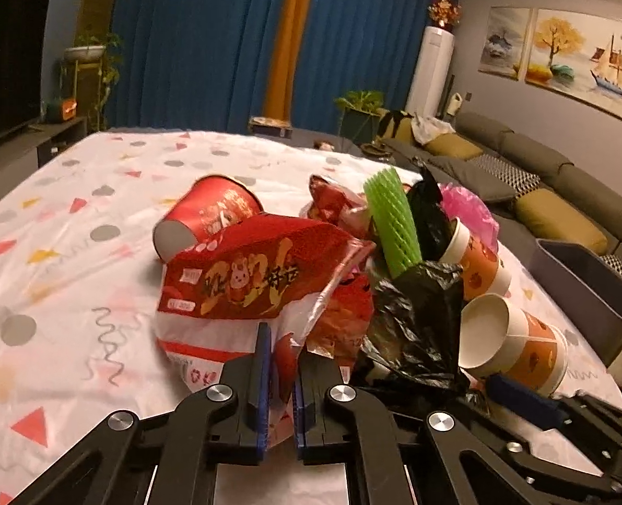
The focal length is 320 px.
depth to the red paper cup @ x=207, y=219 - 23.3 cm
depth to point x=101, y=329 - 17.6 cm
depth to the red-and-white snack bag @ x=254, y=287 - 13.0 cm
